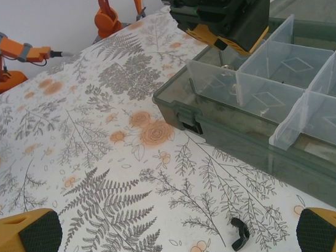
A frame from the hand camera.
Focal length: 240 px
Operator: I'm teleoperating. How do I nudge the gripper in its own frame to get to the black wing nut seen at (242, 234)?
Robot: 52 millimeters right, 90 millimeters down and 72 millimeters forward
